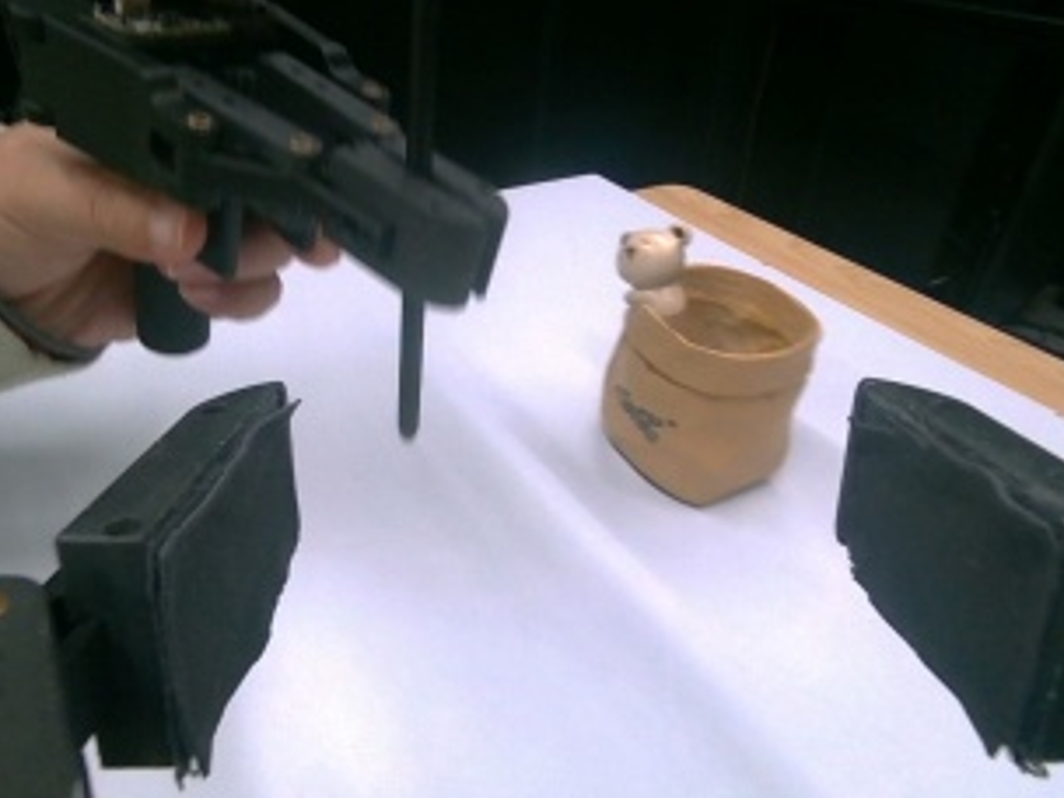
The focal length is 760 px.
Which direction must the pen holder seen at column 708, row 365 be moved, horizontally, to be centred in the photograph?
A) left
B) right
A
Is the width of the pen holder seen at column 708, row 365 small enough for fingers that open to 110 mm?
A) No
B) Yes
B
